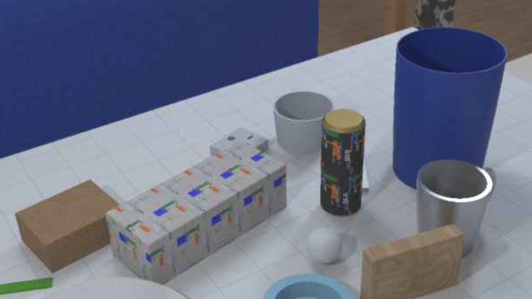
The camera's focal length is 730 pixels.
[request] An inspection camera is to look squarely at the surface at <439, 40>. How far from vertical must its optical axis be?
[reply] 89°
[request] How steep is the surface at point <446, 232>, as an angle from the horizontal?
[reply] 0°
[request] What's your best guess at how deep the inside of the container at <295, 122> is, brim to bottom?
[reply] 53 mm
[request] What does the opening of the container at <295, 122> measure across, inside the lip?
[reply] 84 mm
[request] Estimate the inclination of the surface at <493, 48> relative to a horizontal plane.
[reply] 89°
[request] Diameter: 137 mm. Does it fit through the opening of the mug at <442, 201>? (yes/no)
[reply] No
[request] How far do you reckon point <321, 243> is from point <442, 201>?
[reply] 144 mm
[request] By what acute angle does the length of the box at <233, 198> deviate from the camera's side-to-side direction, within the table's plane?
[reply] 44°
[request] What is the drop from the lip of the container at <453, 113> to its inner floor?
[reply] 177 mm
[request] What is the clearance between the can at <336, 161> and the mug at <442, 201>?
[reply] 74 mm
